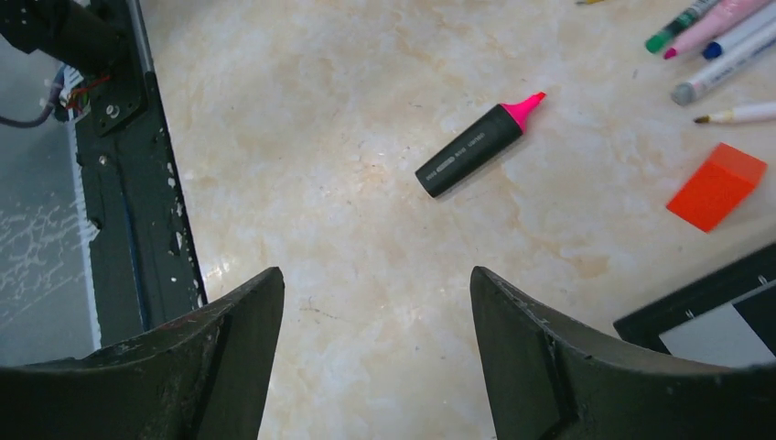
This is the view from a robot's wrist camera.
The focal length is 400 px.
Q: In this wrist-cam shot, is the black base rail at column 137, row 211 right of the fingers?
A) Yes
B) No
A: B)
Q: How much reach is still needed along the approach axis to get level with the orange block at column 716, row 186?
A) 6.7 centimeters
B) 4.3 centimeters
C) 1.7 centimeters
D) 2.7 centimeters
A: A)
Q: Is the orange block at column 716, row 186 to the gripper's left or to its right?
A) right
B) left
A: A)
